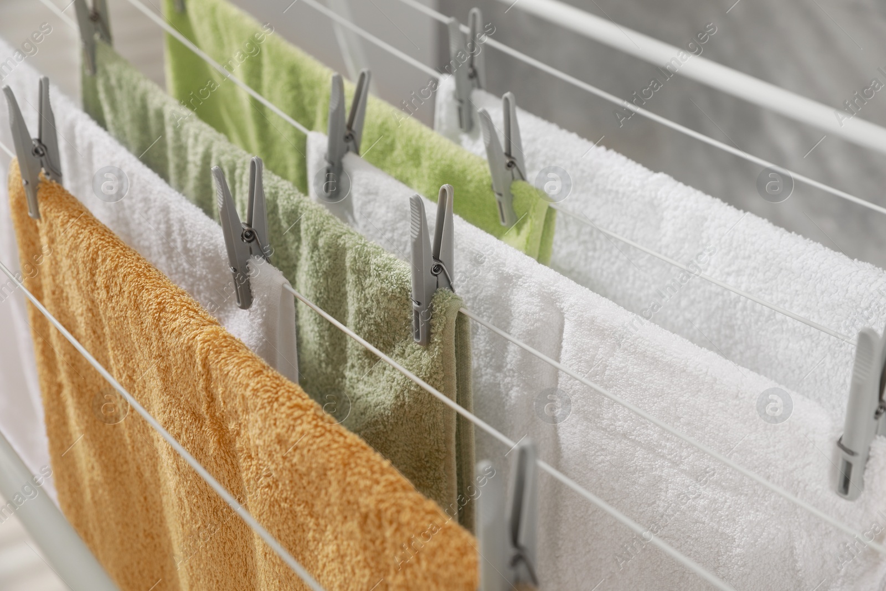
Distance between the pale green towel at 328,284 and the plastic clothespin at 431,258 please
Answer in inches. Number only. 3.5
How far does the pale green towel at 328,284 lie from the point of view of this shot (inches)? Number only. 25.3
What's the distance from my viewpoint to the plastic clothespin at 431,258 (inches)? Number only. 22.6
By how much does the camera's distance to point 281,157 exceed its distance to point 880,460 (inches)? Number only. 11.7
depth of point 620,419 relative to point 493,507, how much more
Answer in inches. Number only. 5.7
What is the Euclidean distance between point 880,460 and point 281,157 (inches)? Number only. 17.9
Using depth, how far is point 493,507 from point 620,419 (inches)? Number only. 6.3
